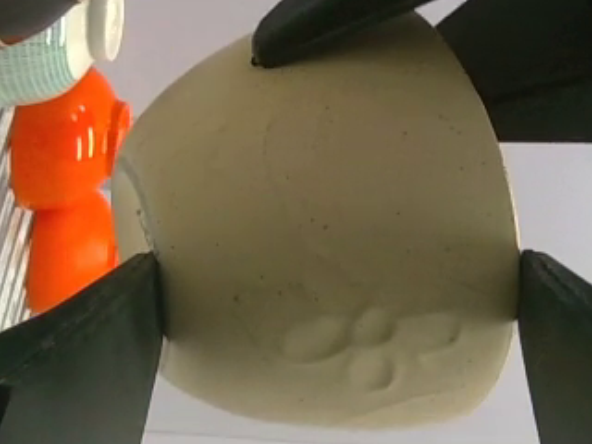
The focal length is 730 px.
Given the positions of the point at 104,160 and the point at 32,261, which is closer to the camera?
the point at 104,160

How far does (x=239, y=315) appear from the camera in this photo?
142 mm

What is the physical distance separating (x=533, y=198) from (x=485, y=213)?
25.03 inches

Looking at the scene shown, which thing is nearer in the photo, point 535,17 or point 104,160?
point 535,17

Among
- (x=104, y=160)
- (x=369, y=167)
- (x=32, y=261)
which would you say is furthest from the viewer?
(x=32, y=261)

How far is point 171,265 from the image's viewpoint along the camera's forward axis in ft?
0.48

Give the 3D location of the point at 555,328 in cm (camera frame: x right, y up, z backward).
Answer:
(4.2, -1.7, -11.5)

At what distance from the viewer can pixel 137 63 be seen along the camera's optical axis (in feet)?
2.15

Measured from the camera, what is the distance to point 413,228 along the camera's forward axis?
137 millimetres

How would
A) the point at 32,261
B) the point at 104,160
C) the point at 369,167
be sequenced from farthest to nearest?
1. the point at 32,261
2. the point at 104,160
3. the point at 369,167

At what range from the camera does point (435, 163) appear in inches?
5.38

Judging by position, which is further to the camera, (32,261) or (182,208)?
(32,261)

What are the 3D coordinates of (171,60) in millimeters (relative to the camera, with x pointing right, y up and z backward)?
(-112, 146, -654)

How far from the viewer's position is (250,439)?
2.926ft

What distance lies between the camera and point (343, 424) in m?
0.15

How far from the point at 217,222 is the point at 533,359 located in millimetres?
64

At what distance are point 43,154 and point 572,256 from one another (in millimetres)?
562

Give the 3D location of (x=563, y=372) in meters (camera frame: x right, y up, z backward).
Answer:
(0.042, -0.024, -0.113)

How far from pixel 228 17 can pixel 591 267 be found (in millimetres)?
472

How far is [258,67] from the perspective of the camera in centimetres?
14.7

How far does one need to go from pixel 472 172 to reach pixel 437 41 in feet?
0.09

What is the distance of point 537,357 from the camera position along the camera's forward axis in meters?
0.13

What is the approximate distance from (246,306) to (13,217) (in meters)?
0.55
